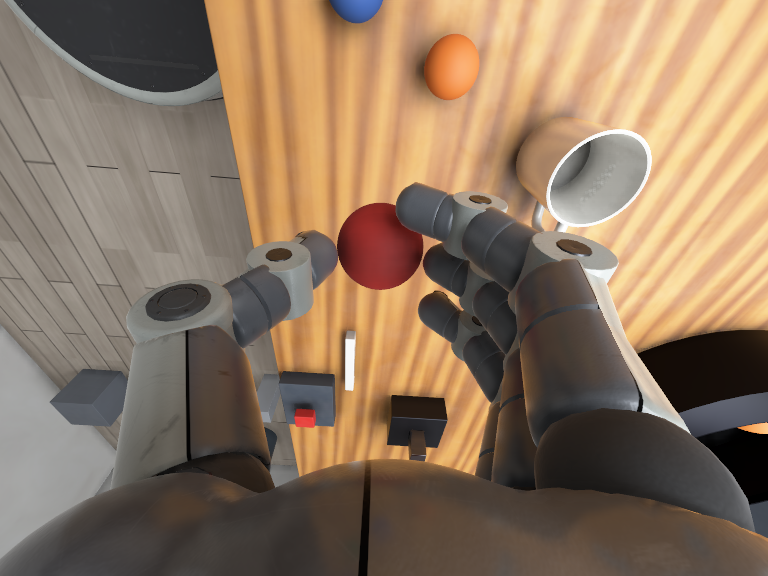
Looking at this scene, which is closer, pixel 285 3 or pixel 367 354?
pixel 285 3

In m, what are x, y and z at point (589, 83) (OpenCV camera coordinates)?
(0.208, -0.207, 0.308)

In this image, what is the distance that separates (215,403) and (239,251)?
1365mm

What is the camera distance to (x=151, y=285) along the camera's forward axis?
1.41 meters

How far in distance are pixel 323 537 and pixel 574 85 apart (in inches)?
16.28

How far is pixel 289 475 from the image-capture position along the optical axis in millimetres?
2413

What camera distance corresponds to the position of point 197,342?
8.4 centimetres

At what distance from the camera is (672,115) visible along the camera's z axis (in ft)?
1.06

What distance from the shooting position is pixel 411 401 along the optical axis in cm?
61.5

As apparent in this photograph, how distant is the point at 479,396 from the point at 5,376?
2.43 m

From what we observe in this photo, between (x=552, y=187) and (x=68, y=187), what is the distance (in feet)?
5.29

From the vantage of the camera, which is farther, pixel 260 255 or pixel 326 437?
pixel 326 437

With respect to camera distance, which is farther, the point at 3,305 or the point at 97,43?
the point at 3,305

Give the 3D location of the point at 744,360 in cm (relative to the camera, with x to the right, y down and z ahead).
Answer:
(54.3, 10.9, 45.8)

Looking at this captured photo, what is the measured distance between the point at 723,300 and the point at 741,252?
0.293 ft

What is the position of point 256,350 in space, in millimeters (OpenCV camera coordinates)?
(-696, 341, 1662)

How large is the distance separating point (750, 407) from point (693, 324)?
0.13 m

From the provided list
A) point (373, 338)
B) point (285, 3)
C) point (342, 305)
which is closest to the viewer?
point (285, 3)

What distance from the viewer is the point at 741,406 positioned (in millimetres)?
433

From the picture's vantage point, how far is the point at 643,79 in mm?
305

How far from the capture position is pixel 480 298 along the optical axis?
12.9 cm

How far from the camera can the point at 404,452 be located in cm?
77.0

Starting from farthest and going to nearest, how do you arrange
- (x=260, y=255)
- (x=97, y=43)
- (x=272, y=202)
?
1. (x=97, y=43)
2. (x=272, y=202)
3. (x=260, y=255)
